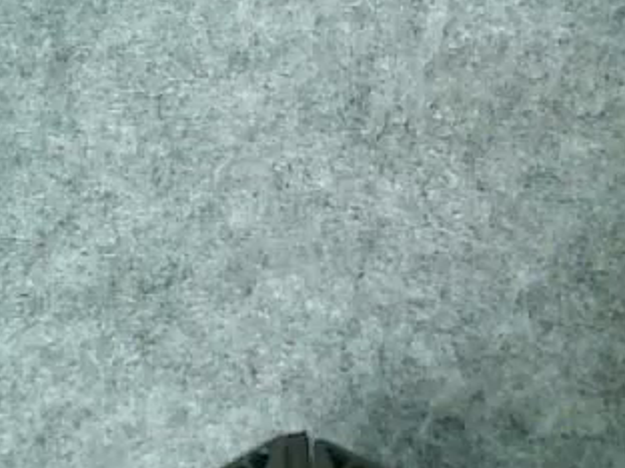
- line length the surface at (331, 369) to the surface at (177, 259) (centimetres): 3.8
- the surface at (13, 341) camera distance (centimetres): 18.1
- the surface at (221, 189) camera range (centimetres): 18.5
- distance from camera to the surface at (443, 97) (centimetres): 18.6
- the surface at (291, 243) depth estimate (centimetres): 18.2
